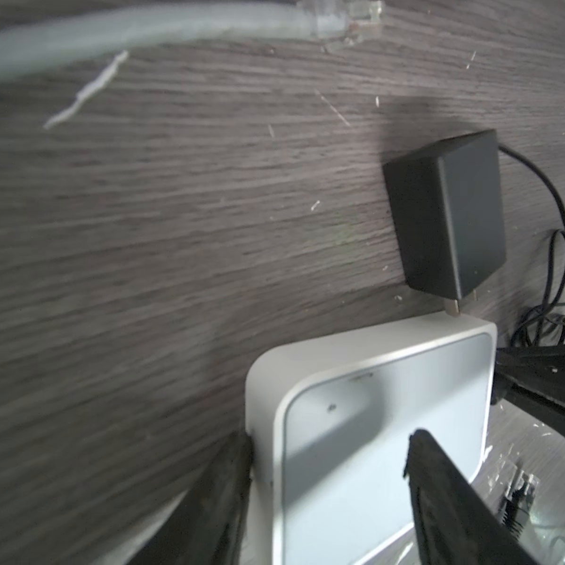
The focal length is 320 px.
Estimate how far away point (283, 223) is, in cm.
9.8
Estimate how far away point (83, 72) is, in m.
0.068
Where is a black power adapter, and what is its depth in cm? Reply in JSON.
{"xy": [447, 215], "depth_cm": 10.3}
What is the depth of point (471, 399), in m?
0.130
